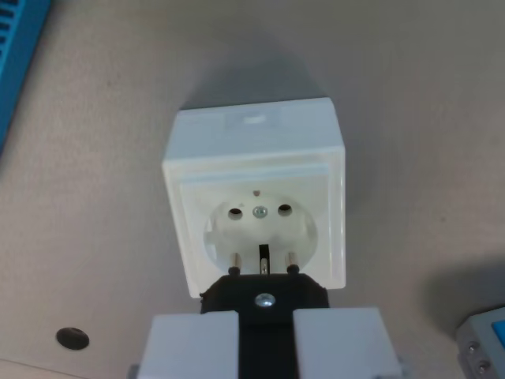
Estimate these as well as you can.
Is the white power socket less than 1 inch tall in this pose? No
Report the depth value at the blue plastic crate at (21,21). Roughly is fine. 6 inches
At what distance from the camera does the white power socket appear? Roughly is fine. 6 inches
